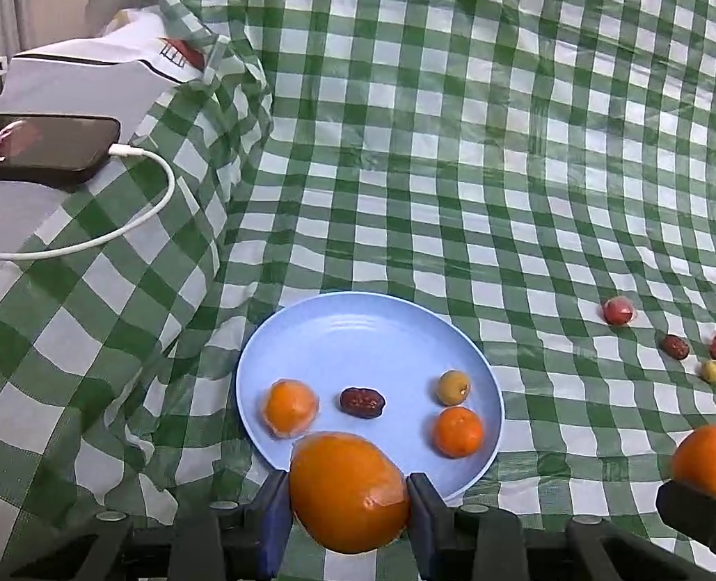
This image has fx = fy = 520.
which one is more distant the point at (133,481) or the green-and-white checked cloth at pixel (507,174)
the green-and-white checked cloth at pixel (507,174)
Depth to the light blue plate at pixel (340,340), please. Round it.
42 centimeters
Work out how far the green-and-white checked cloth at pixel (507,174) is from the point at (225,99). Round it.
37 centimeters
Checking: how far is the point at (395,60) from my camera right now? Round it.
62 centimeters
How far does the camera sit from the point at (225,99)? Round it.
48 centimeters
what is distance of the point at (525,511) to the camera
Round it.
33 centimeters
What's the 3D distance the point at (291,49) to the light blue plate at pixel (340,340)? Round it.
40 centimeters
